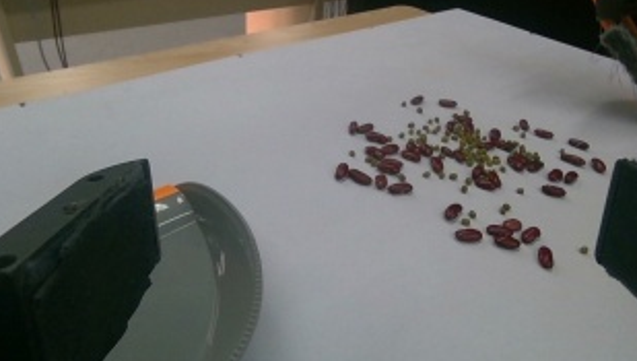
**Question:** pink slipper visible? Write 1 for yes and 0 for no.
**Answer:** 0

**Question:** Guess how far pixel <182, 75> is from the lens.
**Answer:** About 408 millimetres.

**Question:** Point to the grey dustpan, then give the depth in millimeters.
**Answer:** <203, 300>, 203 millimetres

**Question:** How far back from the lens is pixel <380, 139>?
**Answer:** About 335 millimetres.

